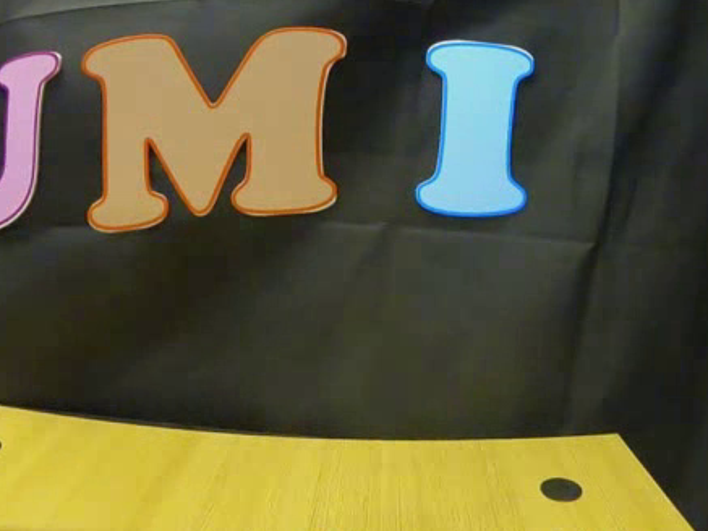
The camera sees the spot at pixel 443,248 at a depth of 27.3in.
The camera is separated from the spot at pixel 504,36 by 25.4in.
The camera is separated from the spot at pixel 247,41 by 24.7in.
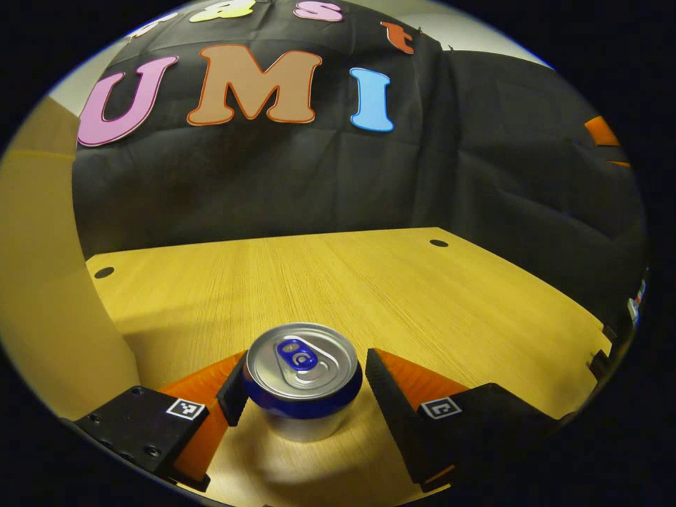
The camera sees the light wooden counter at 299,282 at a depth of 14.2in.
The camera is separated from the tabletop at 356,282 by 14.7in.
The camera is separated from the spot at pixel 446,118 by 22.2in.
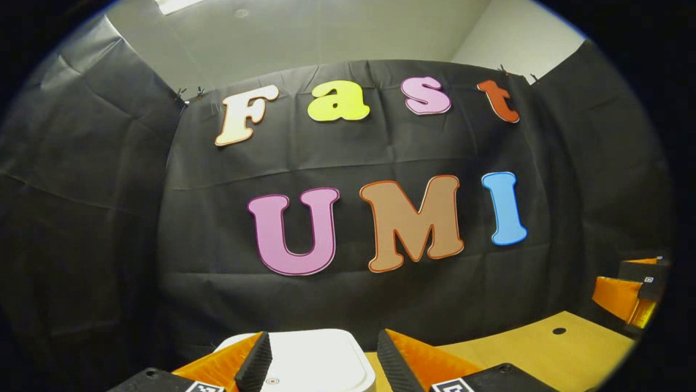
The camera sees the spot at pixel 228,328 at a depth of 23.6in.
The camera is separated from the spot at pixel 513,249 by 24.1in.
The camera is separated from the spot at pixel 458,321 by 23.4in.
